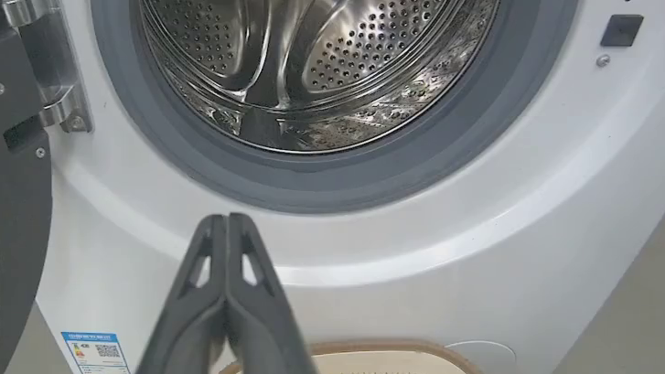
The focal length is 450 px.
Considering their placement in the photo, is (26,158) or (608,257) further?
(608,257)

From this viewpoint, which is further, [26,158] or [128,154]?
[128,154]

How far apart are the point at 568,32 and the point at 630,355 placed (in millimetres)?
566

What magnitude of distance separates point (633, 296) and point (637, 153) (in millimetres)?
522

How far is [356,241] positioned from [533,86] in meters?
0.20

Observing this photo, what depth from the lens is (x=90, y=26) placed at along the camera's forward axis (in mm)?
304

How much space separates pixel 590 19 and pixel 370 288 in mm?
286

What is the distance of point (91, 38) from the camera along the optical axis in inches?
12.15

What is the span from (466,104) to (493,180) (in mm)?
71

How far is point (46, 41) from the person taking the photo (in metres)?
0.30

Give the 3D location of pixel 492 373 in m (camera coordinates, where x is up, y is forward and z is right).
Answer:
(-0.226, 0.578, 0.188)

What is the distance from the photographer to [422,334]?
0.52 metres

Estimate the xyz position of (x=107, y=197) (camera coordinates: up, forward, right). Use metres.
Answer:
(-0.009, 0.383, -0.210)

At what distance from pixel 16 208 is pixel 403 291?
0.36 metres

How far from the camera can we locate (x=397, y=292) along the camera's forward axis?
472mm

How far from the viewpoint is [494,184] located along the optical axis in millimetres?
427

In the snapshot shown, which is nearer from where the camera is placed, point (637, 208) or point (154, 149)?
point (154, 149)

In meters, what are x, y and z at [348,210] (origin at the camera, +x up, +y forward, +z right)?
(-0.023, 0.430, 0.011)

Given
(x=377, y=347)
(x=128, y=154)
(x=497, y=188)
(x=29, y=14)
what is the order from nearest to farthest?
(x=29, y=14)
(x=128, y=154)
(x=497, y=188)
(x=377, y=347)

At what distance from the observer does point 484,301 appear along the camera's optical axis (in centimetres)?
49.1

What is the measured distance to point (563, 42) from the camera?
355mm

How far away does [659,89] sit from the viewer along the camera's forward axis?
14.49 inches

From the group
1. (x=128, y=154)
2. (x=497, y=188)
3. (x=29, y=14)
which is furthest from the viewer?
(x=497, y=188)
